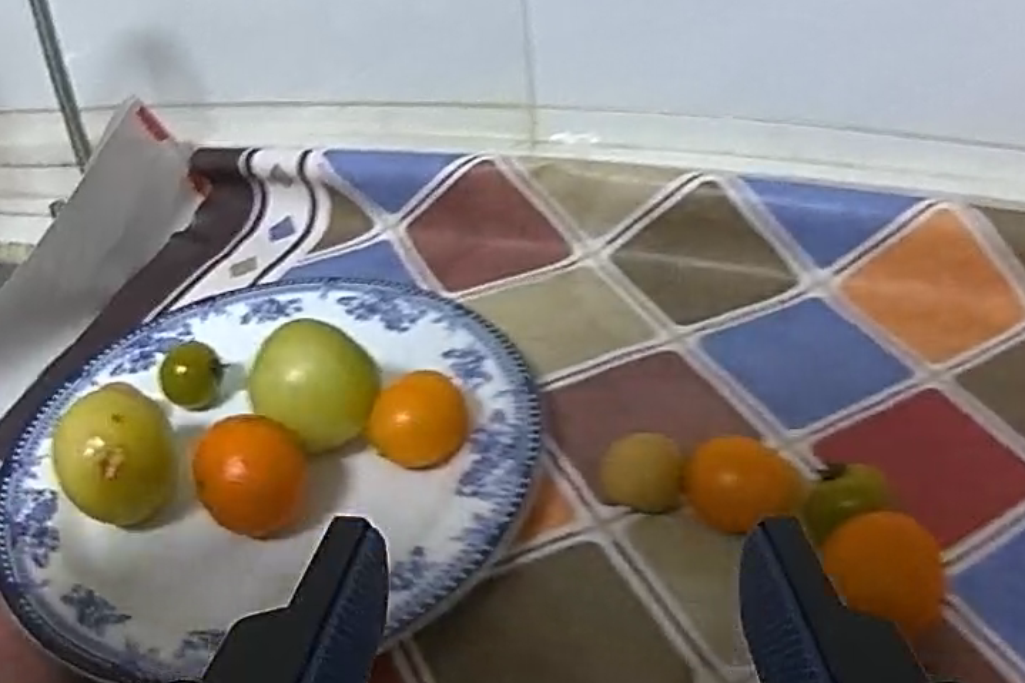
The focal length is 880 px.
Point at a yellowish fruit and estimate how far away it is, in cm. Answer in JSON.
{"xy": [640, 471], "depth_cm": 28.7}
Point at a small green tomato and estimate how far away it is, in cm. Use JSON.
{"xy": [847, 496], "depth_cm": 26.3}
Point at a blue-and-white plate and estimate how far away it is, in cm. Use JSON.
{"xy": [96, 603], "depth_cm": 25.6}
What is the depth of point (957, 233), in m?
0.370
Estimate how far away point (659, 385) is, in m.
0.349
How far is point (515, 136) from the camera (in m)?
0.450
